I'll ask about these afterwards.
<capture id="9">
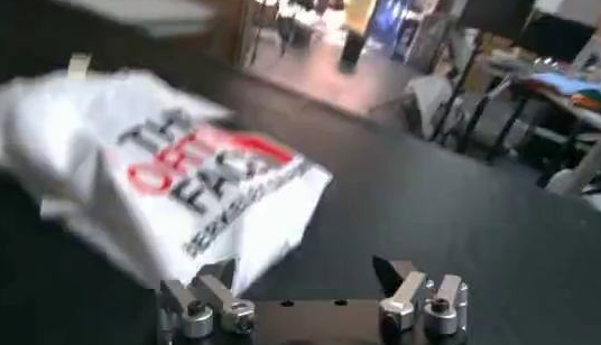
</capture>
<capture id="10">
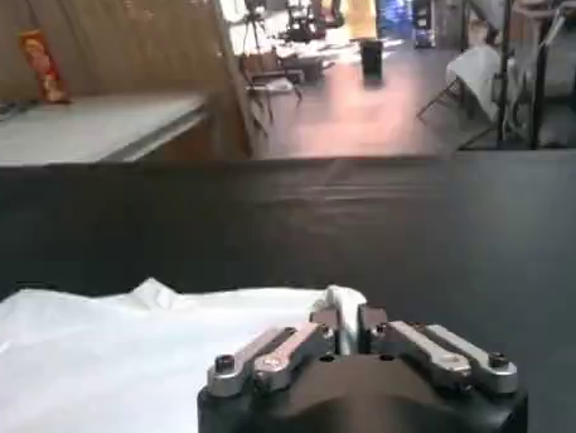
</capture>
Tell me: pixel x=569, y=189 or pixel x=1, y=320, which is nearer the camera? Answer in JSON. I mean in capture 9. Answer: {"answer": "pixel x=1, y=320"}
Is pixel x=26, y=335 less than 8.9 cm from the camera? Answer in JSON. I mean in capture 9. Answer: {"answer": false}
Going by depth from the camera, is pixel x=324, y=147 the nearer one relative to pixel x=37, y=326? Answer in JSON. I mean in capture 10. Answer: {"answer": false}
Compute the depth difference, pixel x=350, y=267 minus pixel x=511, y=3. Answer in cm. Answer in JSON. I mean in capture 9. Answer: {"answer_cm": -167.4}
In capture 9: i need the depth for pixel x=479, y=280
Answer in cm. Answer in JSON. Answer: {"answer_cm": 29.9}
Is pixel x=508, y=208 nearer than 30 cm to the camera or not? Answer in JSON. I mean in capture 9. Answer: {"answer": false}
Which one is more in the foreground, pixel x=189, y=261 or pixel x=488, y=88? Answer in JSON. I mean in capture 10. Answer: {"answer": "pixel x=189, y=261"}
